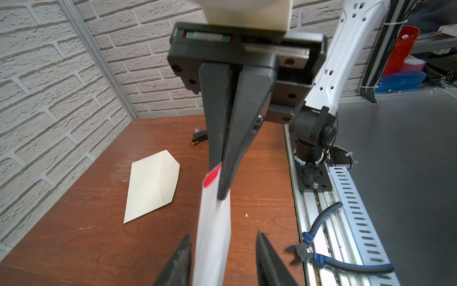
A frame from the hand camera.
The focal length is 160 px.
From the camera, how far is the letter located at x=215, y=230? Roughly 9.1 cm.
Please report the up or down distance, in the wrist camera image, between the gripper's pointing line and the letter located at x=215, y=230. Up: 0.8 cm.
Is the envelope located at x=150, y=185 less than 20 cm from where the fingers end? No.
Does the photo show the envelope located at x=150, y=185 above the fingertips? Yes.
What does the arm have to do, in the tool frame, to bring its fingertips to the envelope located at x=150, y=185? Left: 21.4 cm / down: 21.8 cm / forward: 32.5 cm.
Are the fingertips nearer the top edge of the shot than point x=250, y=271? Yes.
